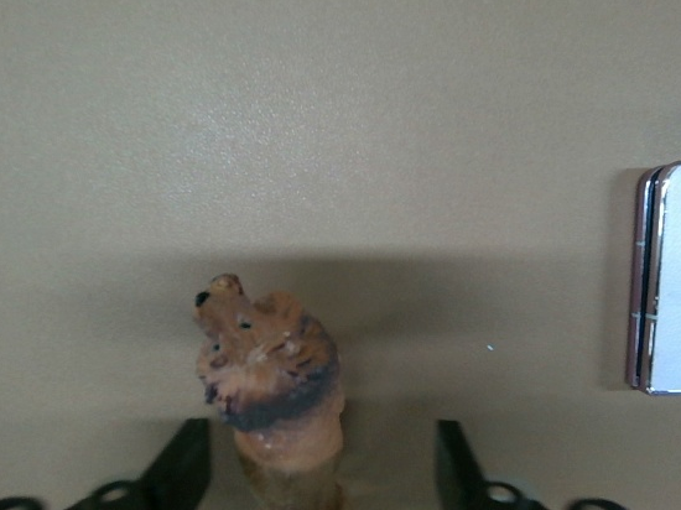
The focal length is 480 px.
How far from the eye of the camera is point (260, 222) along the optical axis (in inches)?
6.74

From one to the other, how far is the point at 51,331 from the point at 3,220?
41 millimetres

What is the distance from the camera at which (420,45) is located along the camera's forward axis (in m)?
0.168

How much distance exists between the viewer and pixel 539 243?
177mm

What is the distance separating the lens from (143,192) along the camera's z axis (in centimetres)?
16.8

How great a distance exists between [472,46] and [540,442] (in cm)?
15.2

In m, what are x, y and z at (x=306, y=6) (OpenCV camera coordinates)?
(-0.012, -0.085, 0.165)

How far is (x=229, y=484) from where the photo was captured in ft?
0.591

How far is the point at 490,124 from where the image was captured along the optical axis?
0.564 ft

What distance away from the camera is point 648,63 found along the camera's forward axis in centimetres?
17.2

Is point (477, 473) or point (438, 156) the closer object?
point (477, 473)

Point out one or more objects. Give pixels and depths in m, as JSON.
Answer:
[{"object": "lion statue", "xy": [274, 383], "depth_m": 0.108}]

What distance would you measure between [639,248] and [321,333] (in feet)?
0.426

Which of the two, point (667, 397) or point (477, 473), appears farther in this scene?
point (667, 397)

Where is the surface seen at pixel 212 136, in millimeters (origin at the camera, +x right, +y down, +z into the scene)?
(-44, -41, 168)

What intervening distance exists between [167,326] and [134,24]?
0.342 feet

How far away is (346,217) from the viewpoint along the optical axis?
0.173 meters

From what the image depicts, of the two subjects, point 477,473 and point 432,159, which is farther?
point 432,159
